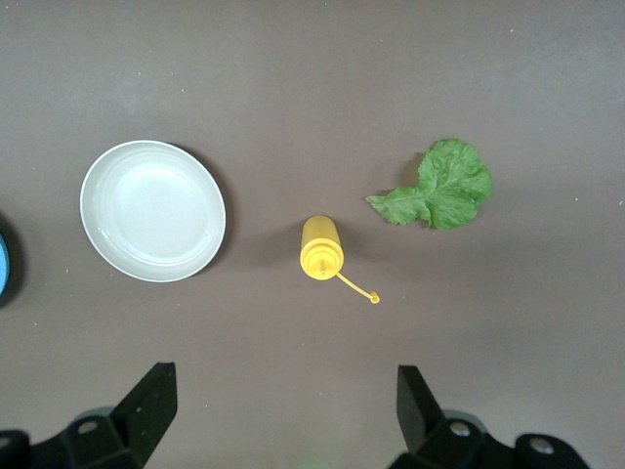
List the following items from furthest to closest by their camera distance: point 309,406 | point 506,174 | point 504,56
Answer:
point 309,406 → point 506,174 → point 504,56

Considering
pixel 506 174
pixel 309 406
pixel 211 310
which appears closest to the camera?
pixel 506 174

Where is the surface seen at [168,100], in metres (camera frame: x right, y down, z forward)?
(-0.195, -0.181, 0.500)

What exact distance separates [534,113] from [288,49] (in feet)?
1.112

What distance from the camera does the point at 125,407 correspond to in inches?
4.56

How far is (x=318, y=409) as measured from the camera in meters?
0.629

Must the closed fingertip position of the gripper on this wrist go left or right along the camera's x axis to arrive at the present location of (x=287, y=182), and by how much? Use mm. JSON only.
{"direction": "left", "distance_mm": 27}

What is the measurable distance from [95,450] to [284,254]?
463 millimetres

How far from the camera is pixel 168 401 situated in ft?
0.469

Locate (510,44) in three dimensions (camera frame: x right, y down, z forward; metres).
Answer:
(0.252, -0.247, 0.482)

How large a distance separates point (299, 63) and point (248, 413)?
548 millimetres

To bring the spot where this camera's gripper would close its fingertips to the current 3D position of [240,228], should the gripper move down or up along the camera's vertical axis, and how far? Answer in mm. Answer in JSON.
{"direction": "up", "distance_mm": 72}

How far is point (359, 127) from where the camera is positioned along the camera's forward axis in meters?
0.509

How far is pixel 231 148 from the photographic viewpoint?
516 mm

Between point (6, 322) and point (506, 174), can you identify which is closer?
point (506, 174)

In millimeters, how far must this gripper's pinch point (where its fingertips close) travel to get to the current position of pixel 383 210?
397

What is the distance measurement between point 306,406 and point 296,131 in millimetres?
442

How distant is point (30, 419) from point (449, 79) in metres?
0.846

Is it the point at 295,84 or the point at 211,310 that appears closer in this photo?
the point at 295,84

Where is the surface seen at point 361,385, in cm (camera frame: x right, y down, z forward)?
(7.6, 24.4, 61.6)

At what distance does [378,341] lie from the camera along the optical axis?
0.595 metres

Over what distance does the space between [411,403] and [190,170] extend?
45.7 cm

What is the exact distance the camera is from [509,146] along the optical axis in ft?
1.693

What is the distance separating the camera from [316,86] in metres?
0.495

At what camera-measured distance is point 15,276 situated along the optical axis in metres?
0.565

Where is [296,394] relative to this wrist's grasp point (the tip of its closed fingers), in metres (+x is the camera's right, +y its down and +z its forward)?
(-0.020, 0.200, 0.457)
